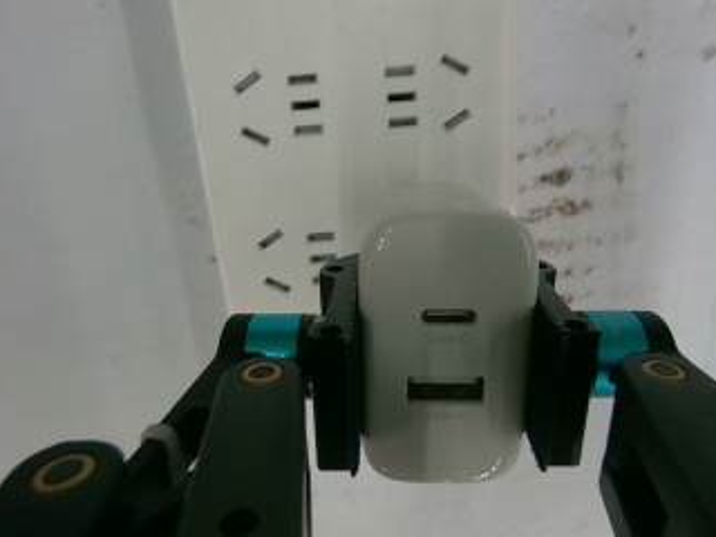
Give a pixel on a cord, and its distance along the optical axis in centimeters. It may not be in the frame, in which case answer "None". None
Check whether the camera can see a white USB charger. yes
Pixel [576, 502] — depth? 20cm
